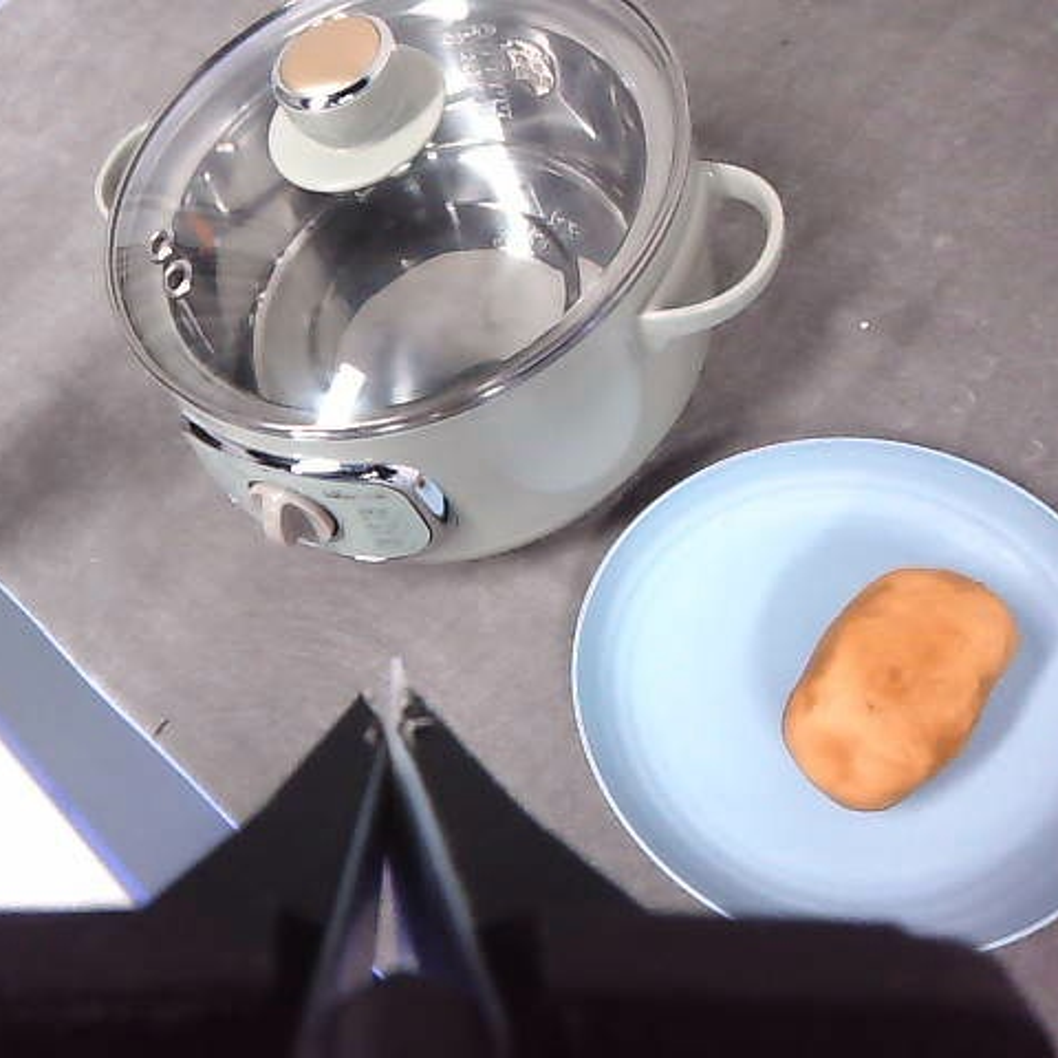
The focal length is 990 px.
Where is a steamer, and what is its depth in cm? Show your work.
Location: (594, 419)
Edges: (186, 432), (685, 83)
Size in the image = √((685 - 186)² + (432 - 83)²) = 609 px
Physical size ≈ 23.5 cm
Depth = focal length × physical size / size in the image = 990 × 23.5 / 609 = 38.2 cm
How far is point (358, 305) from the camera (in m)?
0.52
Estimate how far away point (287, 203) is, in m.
0.48
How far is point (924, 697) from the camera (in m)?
0.33
